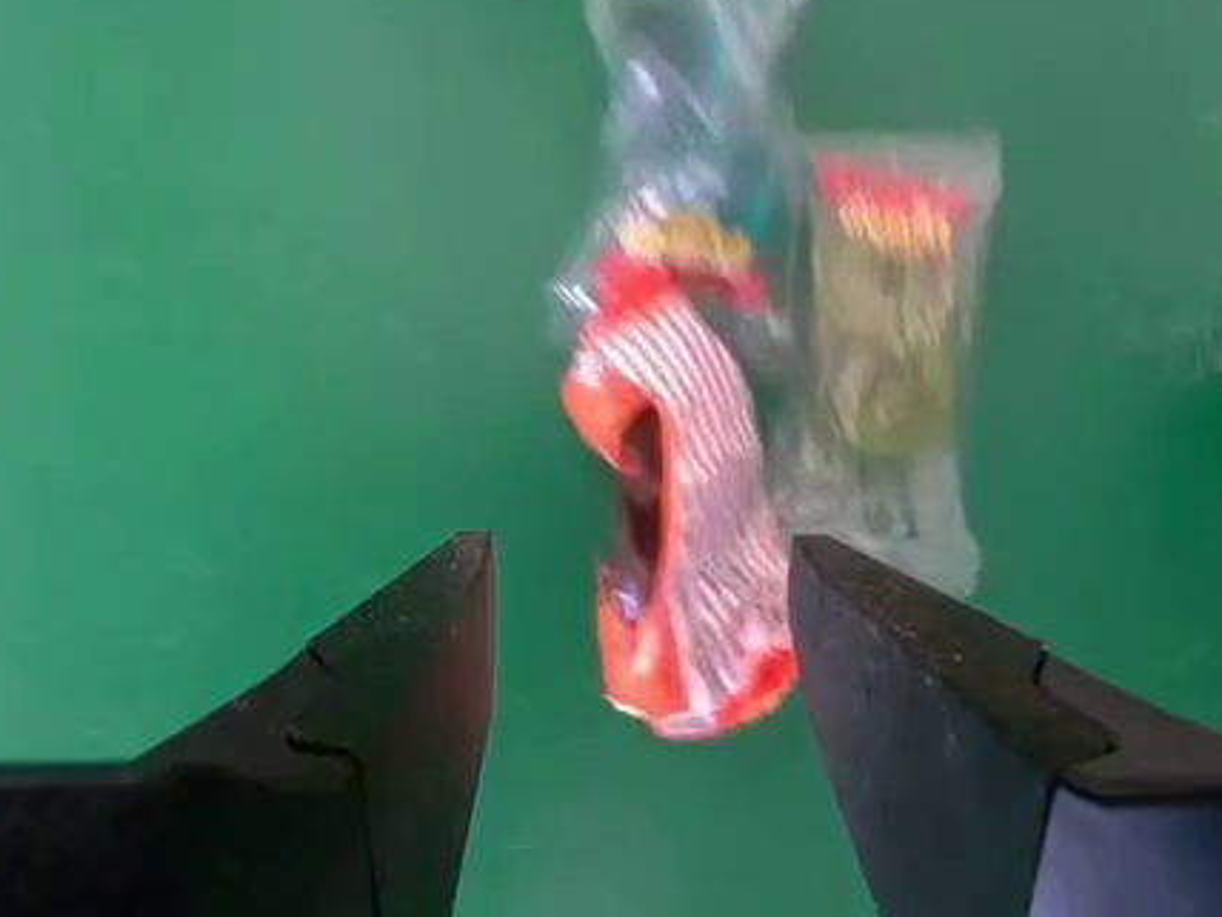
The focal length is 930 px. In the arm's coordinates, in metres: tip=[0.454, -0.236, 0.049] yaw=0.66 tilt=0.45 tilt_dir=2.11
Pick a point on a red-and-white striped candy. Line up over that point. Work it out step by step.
Red-and-white striped candy: pixel (675, 524)
Spot straight below the gripper: (624, 561)
Offset right in the image ≈ 0.006 m
Offset up in the image ≈ 0.005 m
Image right, in the arm's axes = (cos(yaw), sin(yaw)) = (cos(0.66), sin(0.66)) = (0.790, 0.613)
Image up, in the arm's axes = (-sin(yaw), cos(yaw)) = (-0.613, 0.790)
Move = offset right × image right + offset up × image up = 0.006 × (0.790, 0.613) + 0.005 × (-0.613, 0.790) = (0.002, 0.008) m
Goal = tip + move = (0.454, -0.236) + (0.002, 0.008) = (0.456, -0.228) m
Length of the move = √(0.002² + 0.008²) = 0.008 m
Lined up before the move (within 0.02 m)? 0.008 < 0.02, so yes
